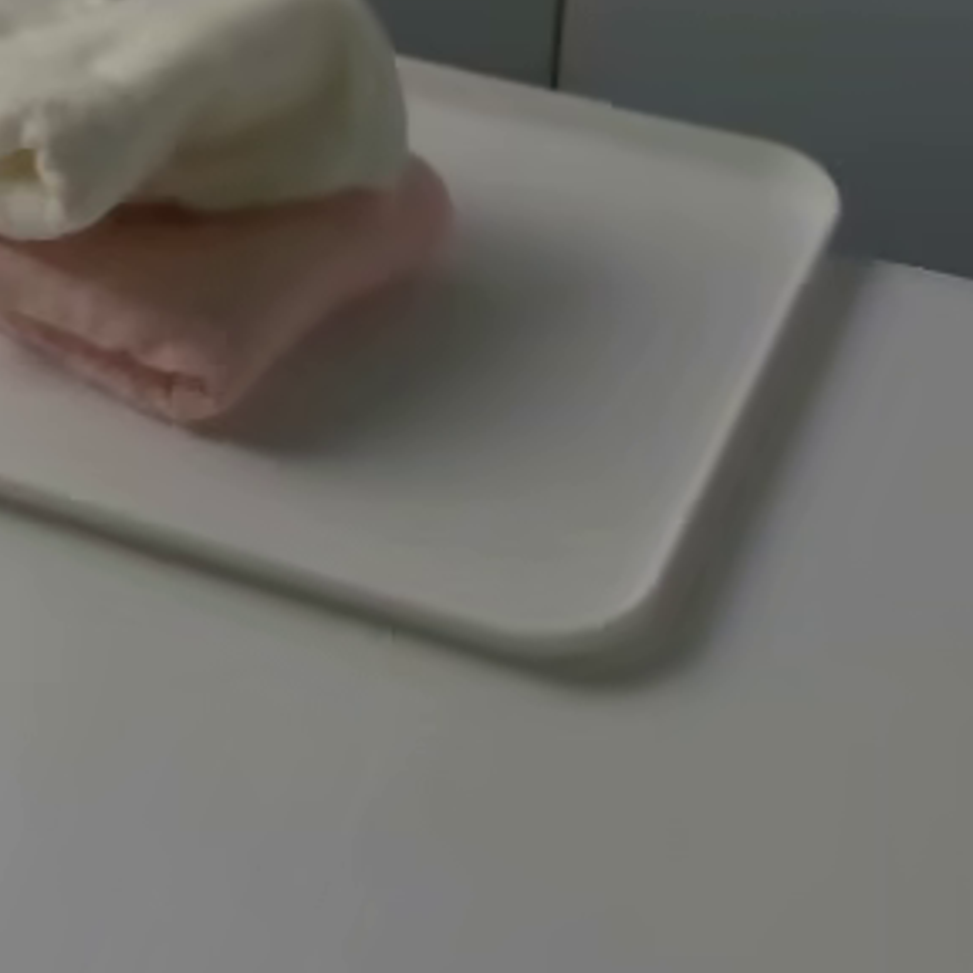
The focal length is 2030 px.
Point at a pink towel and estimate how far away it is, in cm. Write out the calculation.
Pixel: (167, 305)
Endpoints: (182, 216), (210, 420)
Size in pixels = √((210 - 182)² + (420 - 216)²) = 206 px
Real size ≈ 6.1 cm
Distance = focal length · real size / size in pixels = 2030 · 6.1 / 206 = 60.1 cm
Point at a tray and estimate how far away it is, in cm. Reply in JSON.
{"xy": [488, 457], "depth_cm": 59.5}
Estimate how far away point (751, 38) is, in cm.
68.6
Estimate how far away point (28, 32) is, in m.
0.565
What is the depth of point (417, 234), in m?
0.621
